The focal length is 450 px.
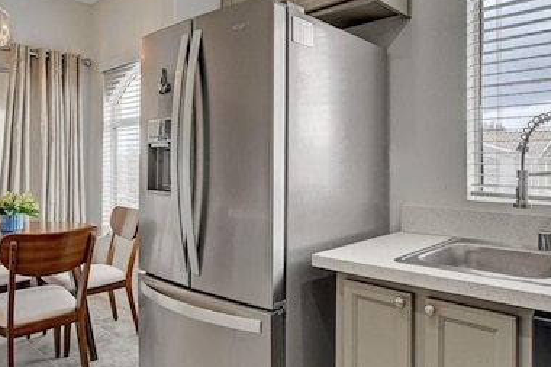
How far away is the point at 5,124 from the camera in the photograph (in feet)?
13.1

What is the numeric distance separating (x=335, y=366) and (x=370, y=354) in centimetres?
24

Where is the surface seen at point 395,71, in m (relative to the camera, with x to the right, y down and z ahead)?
(0.56, -0.53, 2.14)

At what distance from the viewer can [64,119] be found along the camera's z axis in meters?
4.23

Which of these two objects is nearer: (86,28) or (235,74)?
(235,74)

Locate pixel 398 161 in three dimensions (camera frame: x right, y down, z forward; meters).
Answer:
(0.57, -0.10, 2.14)

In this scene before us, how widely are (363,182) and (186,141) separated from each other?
77cm

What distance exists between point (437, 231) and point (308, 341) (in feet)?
2.56

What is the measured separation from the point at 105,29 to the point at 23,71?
0.87 meters

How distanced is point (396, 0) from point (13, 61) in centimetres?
348

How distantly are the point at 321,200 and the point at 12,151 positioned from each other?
3.40 m

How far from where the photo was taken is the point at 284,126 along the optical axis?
152cm

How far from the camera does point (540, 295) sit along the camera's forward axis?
113 cm

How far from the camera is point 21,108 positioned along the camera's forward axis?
3.96 m

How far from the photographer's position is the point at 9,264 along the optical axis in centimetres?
215

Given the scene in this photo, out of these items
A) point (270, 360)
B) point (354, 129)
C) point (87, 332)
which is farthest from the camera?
point (87, 332)

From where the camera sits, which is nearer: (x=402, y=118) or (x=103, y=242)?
(x=402, y=118)

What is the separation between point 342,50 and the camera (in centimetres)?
180

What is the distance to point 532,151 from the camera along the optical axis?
1.83 m

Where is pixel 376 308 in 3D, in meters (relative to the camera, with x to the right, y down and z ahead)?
(0.32, 0.39, 1.45)

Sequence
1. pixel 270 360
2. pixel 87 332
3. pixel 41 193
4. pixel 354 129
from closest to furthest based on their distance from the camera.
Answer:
pixel 270 360
pixel 354 129
pixel 87 332
pixel 41 193

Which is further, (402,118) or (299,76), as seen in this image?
(402,118)

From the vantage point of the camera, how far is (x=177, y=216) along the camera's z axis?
1.71 m
